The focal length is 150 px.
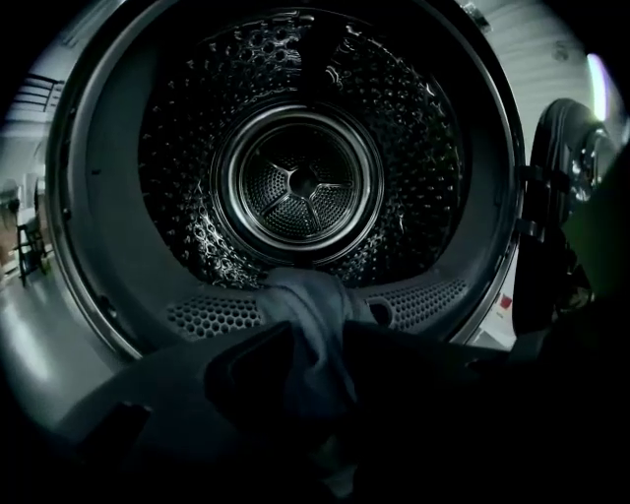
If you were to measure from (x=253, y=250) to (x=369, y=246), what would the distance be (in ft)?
1.294

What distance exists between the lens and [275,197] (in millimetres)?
474

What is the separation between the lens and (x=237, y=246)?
447mm

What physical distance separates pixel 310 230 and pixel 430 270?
0.412 meters

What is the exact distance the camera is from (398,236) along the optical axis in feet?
1.321

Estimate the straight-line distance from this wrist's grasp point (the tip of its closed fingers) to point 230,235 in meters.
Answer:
0.443

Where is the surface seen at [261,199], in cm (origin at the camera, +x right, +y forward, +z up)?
(-18.0, 46.8, 17.3)

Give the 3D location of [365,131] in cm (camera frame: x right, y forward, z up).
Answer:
(17.5, 41.5, 41.2)

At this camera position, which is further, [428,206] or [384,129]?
[384,129]

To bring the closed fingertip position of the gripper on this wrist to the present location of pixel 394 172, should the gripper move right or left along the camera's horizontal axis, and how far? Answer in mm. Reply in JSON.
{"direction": "right", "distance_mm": 255}

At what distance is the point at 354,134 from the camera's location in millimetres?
423

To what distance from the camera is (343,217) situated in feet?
1.735

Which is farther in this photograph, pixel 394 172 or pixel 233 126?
pixel 394 172

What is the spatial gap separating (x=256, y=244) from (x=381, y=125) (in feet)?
1.863

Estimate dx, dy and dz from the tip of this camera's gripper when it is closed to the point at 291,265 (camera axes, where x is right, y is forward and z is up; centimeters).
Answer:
(-8.8, 40.3, 0.2)

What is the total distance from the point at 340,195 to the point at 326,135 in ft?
0.710

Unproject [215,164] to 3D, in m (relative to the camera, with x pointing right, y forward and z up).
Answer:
(-0.300, 0.361, 0.259)

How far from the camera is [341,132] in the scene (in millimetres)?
423

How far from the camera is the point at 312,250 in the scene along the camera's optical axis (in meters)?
0.535

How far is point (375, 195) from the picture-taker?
0.497 metres

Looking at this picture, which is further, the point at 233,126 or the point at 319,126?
the point at 319,126

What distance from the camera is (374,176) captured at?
476 mm

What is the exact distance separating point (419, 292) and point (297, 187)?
0.460 metres

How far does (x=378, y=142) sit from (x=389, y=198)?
201mm
